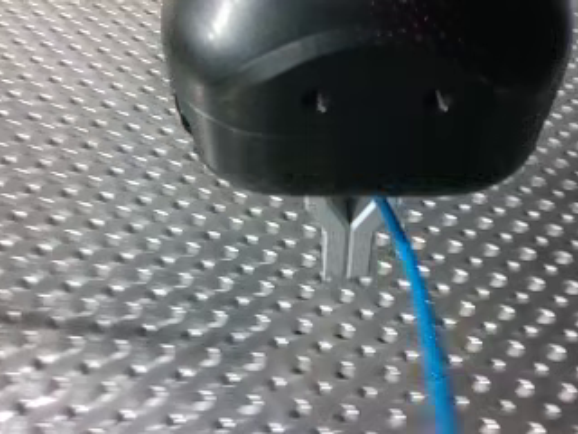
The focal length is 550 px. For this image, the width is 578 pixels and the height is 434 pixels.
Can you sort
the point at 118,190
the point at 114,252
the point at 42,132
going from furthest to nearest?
1. the point at 42,132
2. the point at 118,190
3. the point at 114,252

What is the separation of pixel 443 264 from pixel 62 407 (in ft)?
0.63

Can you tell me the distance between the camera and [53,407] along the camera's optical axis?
22.6 cm

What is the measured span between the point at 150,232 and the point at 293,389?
0.11 metres

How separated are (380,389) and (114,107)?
9.49 inches

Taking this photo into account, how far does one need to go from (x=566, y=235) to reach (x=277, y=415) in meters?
0.19

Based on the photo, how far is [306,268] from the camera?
0.28m

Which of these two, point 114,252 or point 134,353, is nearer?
point 134,353

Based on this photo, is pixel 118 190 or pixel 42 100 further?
pixel 42 100

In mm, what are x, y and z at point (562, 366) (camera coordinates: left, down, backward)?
(-127, 69, -251)

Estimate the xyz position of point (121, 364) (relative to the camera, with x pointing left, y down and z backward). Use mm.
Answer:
(73, 64, -240)

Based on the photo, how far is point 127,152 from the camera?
0.33 metres

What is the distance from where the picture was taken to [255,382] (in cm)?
23.7

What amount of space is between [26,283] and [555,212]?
0.29 m

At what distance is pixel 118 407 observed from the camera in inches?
8.96

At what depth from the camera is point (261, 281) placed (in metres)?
0.27

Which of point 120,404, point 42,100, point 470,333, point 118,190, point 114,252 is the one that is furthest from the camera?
point 42,100

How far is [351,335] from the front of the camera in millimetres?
256

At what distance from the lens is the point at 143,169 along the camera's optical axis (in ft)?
1.05

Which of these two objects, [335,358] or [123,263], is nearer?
[335,358]

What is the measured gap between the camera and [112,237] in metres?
0.29

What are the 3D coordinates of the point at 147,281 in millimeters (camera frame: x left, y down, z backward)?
(69, 32, -270)

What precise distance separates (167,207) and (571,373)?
219 mm
